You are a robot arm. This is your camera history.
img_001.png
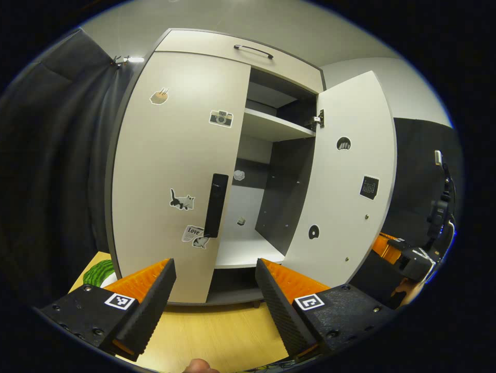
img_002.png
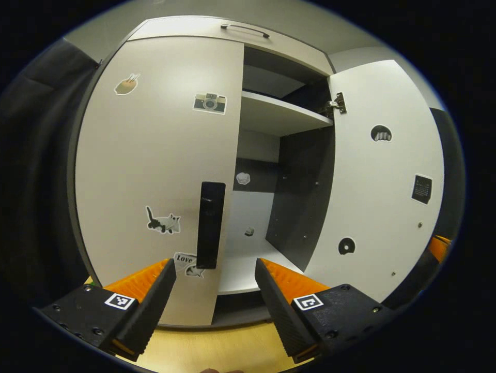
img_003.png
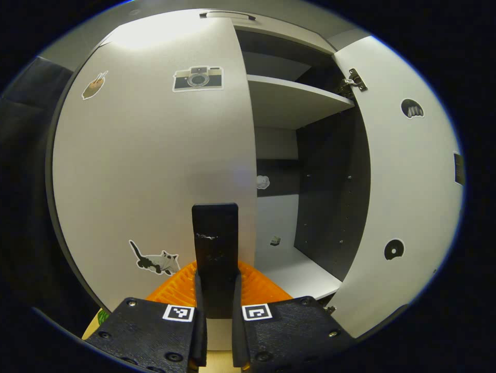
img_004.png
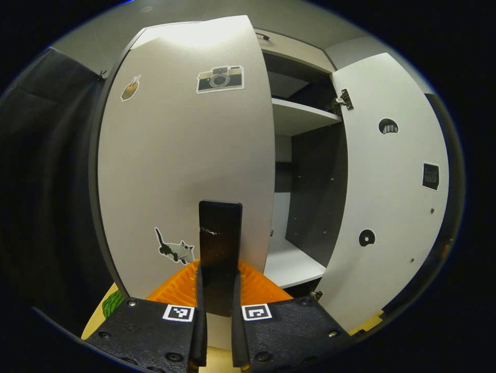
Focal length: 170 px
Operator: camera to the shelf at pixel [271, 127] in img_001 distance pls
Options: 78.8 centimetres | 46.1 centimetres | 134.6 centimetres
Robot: 46.1 centimetres
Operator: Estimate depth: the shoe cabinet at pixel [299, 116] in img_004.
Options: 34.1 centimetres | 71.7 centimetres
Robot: 34.1 centimetres
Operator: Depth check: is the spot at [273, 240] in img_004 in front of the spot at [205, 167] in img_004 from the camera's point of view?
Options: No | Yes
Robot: No
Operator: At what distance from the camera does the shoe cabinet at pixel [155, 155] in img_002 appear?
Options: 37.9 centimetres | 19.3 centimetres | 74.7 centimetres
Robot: 19.3 centimetres
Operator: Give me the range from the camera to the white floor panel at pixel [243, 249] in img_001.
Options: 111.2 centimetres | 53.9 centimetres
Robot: 53.9 centimetres
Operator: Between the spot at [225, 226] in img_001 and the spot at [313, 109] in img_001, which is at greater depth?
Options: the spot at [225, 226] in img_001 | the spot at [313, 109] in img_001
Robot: the spot at [225, 226] in img_001
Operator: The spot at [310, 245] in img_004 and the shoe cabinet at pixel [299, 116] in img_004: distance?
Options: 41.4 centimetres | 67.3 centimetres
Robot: 41.4 centimetres
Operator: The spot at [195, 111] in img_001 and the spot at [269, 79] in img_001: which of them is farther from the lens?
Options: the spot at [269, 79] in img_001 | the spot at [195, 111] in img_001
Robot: the spot at [269, 79] in img_001
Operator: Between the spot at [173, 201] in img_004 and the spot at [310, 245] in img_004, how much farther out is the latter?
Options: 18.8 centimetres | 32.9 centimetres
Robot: 32.9 centimetres
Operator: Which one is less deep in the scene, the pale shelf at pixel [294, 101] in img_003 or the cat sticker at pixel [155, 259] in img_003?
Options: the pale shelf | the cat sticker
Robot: the cat sticker
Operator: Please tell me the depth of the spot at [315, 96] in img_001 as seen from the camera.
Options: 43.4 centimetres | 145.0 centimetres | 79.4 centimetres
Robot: 43.4 centimetres
